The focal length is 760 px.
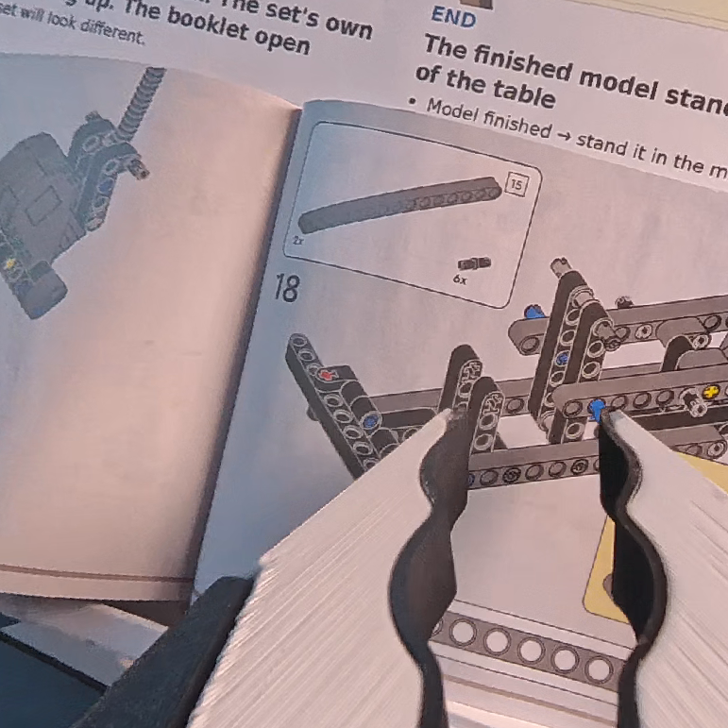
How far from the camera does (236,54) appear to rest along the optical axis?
21.4 cm

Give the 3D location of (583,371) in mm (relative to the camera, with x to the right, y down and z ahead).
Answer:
(48, 2, 159)

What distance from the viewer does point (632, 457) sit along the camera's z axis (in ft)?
0.366

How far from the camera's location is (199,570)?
196 millimetres

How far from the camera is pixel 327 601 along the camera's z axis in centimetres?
9.0

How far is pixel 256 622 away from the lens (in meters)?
0.088

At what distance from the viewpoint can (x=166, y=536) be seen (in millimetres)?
197

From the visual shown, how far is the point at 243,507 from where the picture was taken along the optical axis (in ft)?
0.616

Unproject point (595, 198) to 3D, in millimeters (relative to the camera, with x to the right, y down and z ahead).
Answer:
(51, -35, 166)

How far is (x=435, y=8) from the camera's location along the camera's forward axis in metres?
0.196

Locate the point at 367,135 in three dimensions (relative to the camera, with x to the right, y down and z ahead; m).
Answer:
(0.004, -0.049, 0.186)

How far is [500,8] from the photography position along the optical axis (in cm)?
19.0
